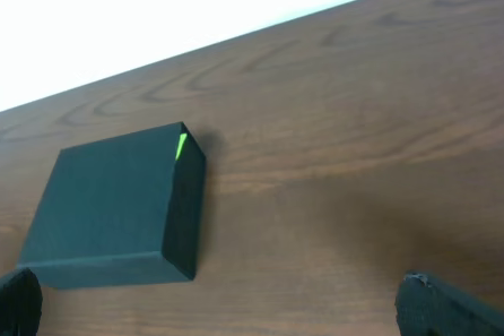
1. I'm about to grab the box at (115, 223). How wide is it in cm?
21.5 cm.
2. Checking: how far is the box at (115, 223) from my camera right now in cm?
41.7 cm.
